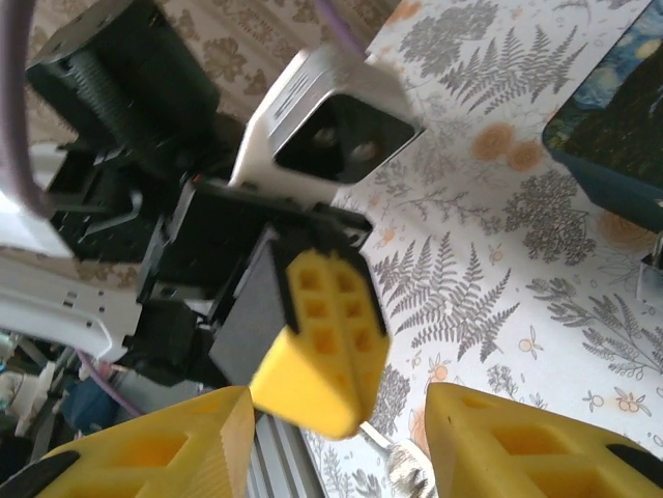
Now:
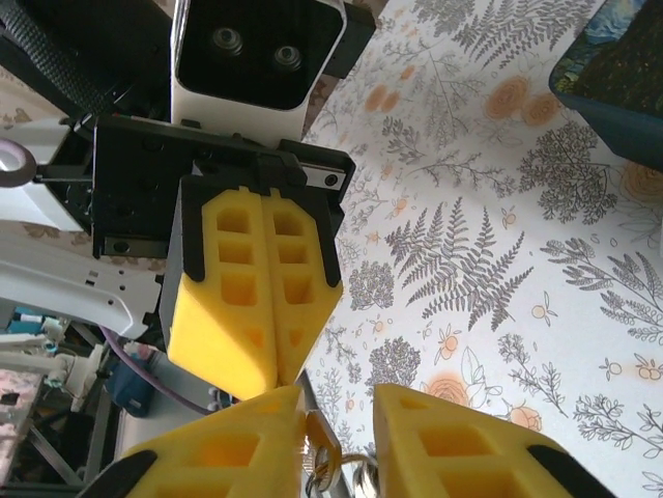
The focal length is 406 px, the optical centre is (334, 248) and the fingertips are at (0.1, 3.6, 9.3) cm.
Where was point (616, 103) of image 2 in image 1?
[605, 164]
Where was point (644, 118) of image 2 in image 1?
[630, 181]
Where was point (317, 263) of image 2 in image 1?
[369, 316]
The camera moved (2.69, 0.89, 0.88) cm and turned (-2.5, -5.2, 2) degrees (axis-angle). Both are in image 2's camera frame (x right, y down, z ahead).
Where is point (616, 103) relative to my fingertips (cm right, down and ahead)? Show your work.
Same point in image 1: (605, 164)
Lens distortion: small
Without the rotation = (605, 164) rotated by (2.5, 5.2, -2) degrees = (662, 128)
Parallax in x = 662 - 616 = 46 px
Pixels from centre = 662 - 334 = 328 px
Depth = (focal length * move right - pixels from centre * move ahead) / parallax = (406 * 2.69 - 328 * 0.88) / 46 = (1092.14 - 288.64) / 46 = 803.5 / 46 = 17.5 cm
Right of the camera ≈ 12.4 cm
Down from the camera ≈ -6.3 cm
Offset = (right, down, depth) - fingertips = (12.4, -6.3, 17.5) - (0.1, 3.6, 9.3) = (12.3, -9.9, 8.2) cm
Would the fingertips close on that exact spot? no
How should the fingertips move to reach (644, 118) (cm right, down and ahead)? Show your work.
Same point in image 1: (630, 181)
Lens distortion: small
Without the rotation = (630, 181) rotated by (2.5, 5.2, -2) degrees = (691, 145)
Parallax in x = 691 - 644 = 47 px
Pixels from centre = 691 - 334 = 357 px
Depth = (focal length * move right - pixels from centre * move ahead) / parallax = (406 * 2.69 - 357 * 0.88) / 47 = (1092.14 - 314.16) / 47 = 777.98 / 47 = 16.6 cm
Right of the camera ≈ 12.9 cm
Down from the camera ≈ -5.4 cm
Offset = (right, down, depth) - fingertips = (12.9, -5.4, 16.6) - (0.1, 3.6, 9.3) = (12.8, -9.0, 7.3) cm
Would the fingertips close on that exact spot? no
